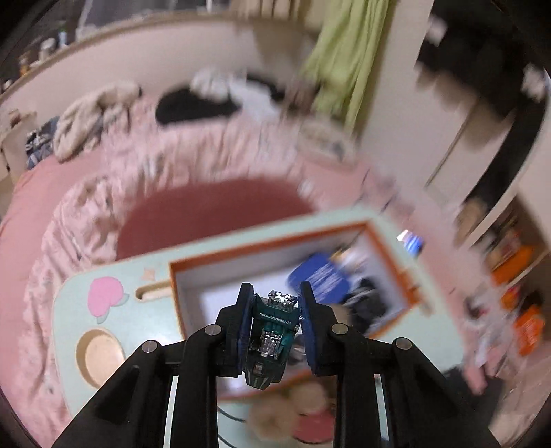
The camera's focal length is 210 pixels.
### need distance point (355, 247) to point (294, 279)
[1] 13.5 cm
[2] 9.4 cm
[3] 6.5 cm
2

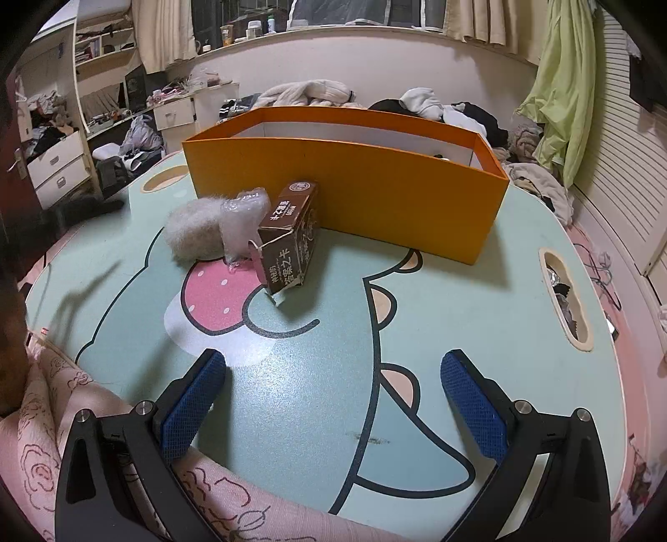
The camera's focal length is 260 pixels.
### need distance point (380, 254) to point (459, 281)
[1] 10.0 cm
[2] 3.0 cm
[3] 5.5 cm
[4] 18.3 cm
3

